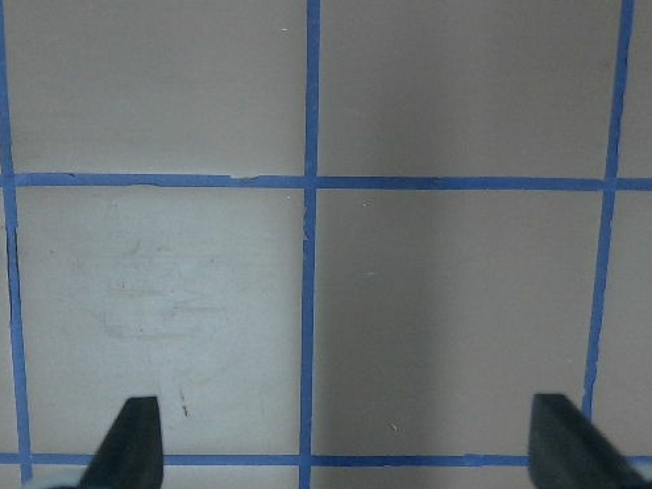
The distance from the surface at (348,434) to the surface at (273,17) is 340 mm.
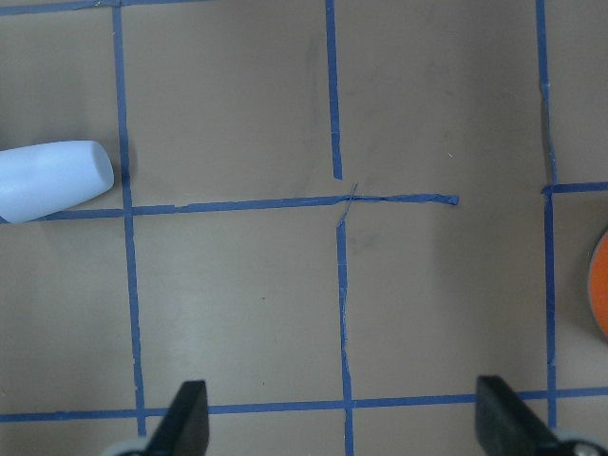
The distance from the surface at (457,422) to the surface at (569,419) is 133 mm.
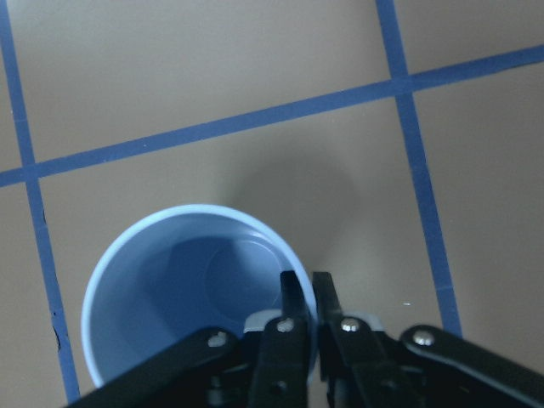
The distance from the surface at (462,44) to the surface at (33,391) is 341 mm.
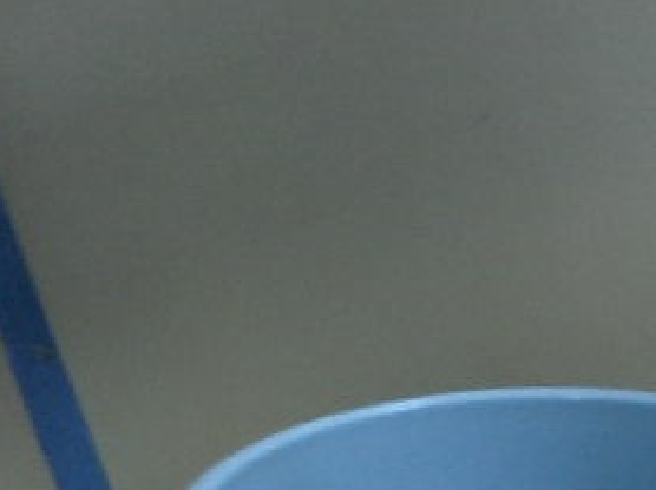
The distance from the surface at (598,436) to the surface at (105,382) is 104 mm.
